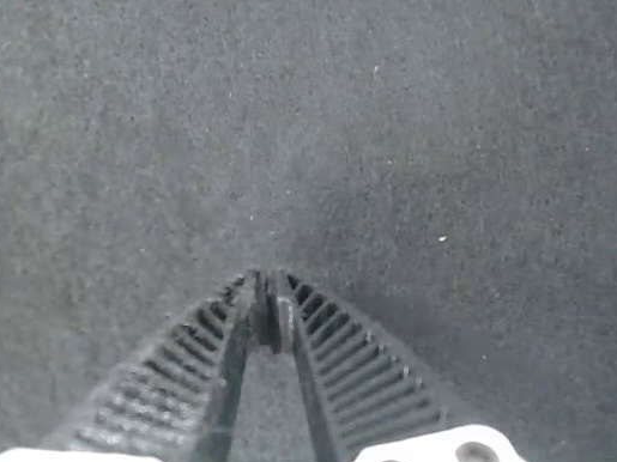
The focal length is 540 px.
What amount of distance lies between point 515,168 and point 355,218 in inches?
1.70

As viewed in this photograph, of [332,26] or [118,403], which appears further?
[332,26]

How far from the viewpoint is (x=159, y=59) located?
0.14 m

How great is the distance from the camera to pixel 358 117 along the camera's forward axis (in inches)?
5.59

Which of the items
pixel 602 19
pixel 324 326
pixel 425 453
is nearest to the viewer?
pixel 425 453

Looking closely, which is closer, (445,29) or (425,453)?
(425,453)

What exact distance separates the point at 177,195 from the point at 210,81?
0.03 meters

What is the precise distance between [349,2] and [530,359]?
0.10m

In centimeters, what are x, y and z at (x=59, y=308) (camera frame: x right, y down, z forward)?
(-6.7, 2.1, 14.7)

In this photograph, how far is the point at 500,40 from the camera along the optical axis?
13.9 cm

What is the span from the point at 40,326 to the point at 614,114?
16.0 cm

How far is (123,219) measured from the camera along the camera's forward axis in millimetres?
146

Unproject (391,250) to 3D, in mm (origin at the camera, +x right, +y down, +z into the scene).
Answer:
(22, 5, 142)

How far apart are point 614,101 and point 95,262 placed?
142mm

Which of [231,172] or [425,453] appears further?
[231,172]

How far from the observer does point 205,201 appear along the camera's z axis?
5.69 inches

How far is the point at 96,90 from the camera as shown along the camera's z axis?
0.476 ft

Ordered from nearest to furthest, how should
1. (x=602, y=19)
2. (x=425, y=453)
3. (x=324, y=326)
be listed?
1. (x=425, y=453)
2. (x=324, y=326)
3. (x=602, y=19)

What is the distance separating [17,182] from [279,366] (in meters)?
0.09

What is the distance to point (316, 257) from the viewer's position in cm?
14.3

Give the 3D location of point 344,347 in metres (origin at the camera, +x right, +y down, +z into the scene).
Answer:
(0.007, 0.022, 0.103)

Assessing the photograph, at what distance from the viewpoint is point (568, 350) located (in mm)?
141

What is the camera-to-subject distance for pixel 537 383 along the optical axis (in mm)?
142
